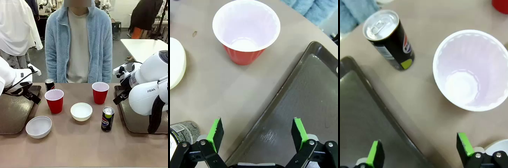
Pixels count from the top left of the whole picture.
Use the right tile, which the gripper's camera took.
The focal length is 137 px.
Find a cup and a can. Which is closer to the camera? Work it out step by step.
Cup: at (473, 71), depth: about 23.1 cm
Can: at (389, 39), depth: about 16.2 cm
Comparison: 16.2 < 23.1
Closer to the camera: can
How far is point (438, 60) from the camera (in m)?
0.15
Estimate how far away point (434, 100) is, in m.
0.24
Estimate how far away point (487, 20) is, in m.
0.26
